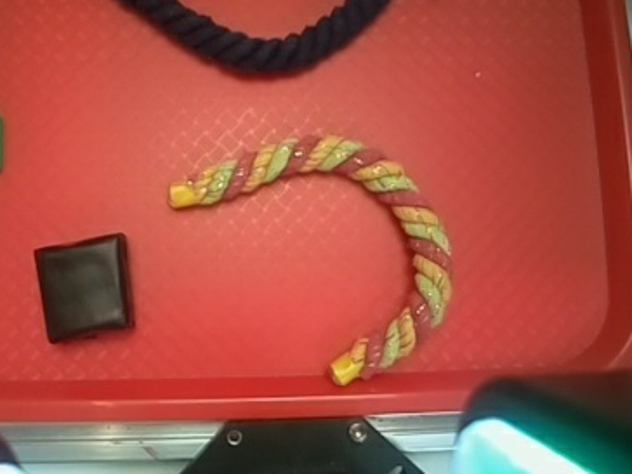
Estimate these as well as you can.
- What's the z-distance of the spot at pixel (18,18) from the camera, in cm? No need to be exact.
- Looks like 29 cm.
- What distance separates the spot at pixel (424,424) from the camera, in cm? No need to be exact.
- That's 29 cm.
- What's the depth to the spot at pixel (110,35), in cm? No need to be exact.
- Its depth is about 30 cm.
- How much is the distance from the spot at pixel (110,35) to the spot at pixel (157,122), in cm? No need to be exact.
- I'd say 5 cm.
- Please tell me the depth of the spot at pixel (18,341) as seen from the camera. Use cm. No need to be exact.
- Somewhere near 27 cm.
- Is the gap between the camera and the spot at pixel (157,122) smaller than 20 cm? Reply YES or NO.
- NO
